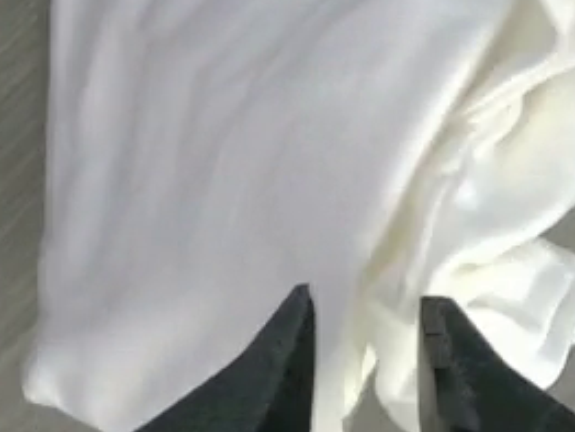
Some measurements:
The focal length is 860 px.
1. Which sits closer to the camera, pixel (x=62, y=172) or pixel (x=385, y=415), in this frame?
pixel (x=62, y=172)
2. What depth does the camera see pixel (x=38, y=268) at (inches)? A rough figure will do.
approximately 14 inches
3. I'd like the distance from the camera to pixel (x=3, y=106). Report lengths in inches. A rough figure will do.
approximately 13 inches
4. what's the real distance pixel (x=198, y=413) to pixel (x=38, y=268)
Report lengths in inches. A rough figure will do.
approximately 11 inches
5. Check whether the distance from the camera to pixel (x=499, y=402) is below 2.3 inches.
no
6. How far back from the lens is pixel (x=198, y=413) (inches)? A rough figure will do.
approximately 4 inches
